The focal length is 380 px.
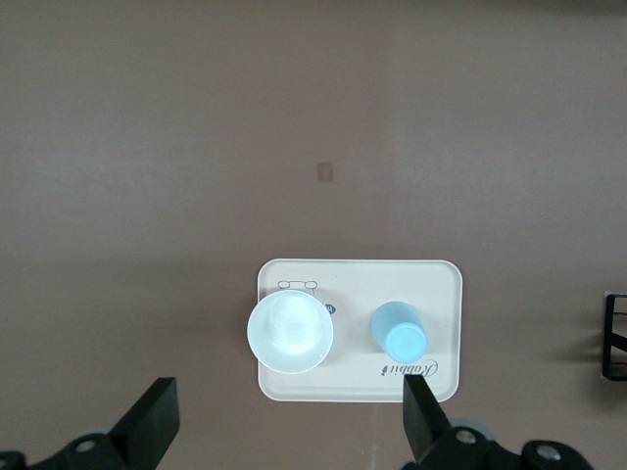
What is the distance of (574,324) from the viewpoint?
0.57 meters

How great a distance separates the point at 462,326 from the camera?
0.58m

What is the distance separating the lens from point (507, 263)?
1.870ft

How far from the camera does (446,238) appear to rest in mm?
569

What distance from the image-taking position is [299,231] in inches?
22.55

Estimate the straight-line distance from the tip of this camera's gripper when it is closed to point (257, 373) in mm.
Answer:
456

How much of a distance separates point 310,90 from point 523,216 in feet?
1.21

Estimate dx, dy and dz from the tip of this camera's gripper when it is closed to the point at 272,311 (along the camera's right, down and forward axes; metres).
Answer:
(-0.054, 0.045, 0.397)

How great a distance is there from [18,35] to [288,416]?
0.70 metres

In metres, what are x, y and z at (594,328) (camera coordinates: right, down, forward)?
(0.423, 0.136, 0.574)

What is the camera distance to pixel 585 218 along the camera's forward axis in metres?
0.56

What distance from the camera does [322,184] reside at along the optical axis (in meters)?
0.57

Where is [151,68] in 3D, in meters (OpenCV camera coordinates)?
(-0.246, -0.255, 0.561)

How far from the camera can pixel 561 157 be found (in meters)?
0.56

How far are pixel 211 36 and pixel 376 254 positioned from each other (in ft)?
1.33

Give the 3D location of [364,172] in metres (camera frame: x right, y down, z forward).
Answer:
(0.072, -0.099, 0.565)

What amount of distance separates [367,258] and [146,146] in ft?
1.23

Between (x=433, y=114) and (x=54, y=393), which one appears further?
(x=54, y=393)

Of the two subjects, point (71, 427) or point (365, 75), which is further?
point (71, 427)

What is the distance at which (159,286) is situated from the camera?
1.909 ft

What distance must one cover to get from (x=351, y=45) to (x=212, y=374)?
1.772 ft

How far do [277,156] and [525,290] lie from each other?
1.396 feet

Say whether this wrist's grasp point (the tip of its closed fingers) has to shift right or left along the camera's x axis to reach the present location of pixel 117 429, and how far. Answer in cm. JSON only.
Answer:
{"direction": "left", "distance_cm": 5.1}

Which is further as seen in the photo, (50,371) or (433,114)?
(50,371)

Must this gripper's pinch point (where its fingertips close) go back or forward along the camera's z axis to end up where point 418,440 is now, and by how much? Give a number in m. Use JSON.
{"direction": "back", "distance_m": 0.038}
